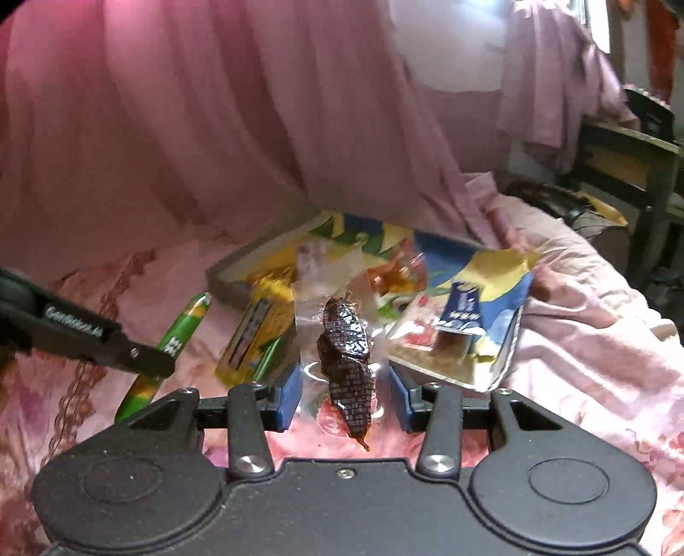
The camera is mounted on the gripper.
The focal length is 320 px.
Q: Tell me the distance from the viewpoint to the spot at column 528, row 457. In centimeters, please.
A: 5.3 centimeters
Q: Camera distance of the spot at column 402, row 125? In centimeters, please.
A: 51.9 centimeters
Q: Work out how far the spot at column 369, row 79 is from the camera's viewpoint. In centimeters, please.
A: 50.5 centimeters
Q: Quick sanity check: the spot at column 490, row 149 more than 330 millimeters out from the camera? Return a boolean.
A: true
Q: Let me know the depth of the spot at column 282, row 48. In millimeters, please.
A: 432 millimeters
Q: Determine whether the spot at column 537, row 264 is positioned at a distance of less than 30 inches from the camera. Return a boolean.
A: true
